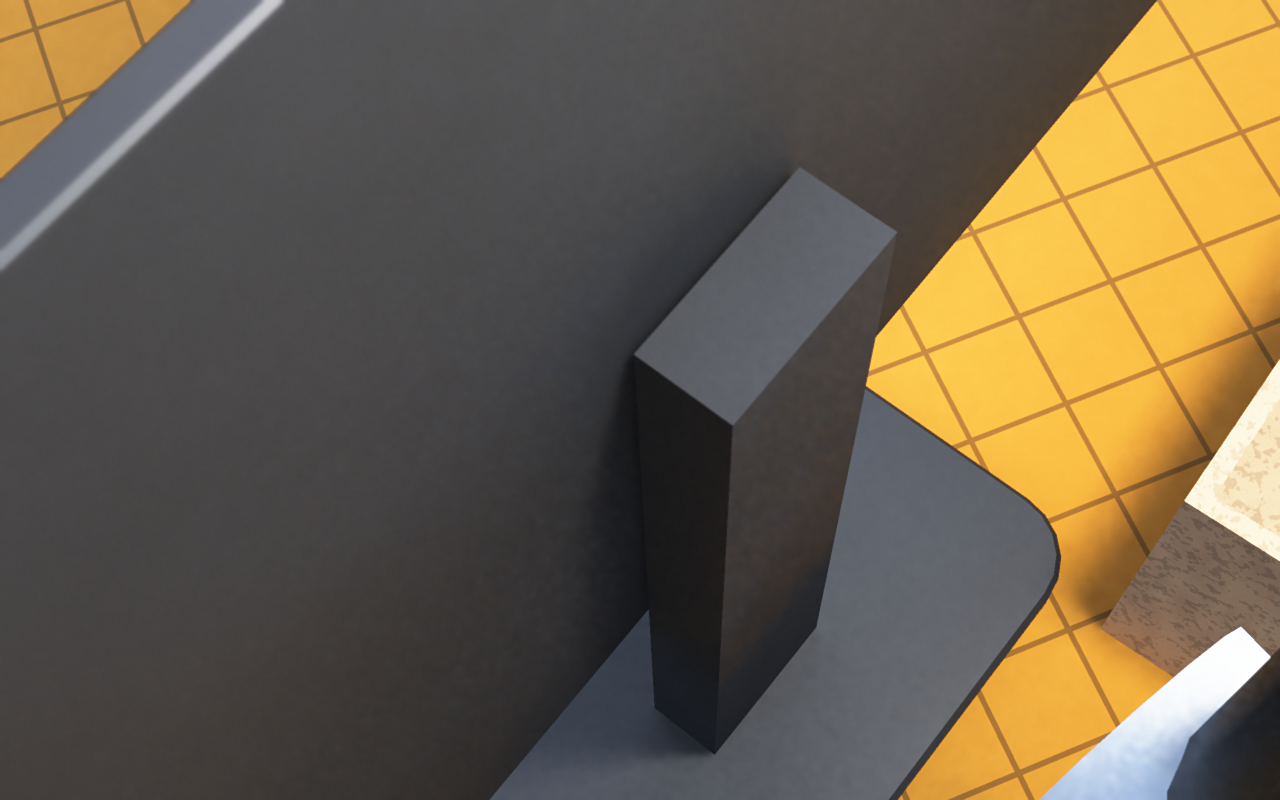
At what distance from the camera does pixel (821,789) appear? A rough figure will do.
618mm

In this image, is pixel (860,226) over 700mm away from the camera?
No

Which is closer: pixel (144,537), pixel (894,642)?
Pixel (144,537)

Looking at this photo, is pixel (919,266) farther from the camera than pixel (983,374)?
No

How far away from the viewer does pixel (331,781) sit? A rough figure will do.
394mm

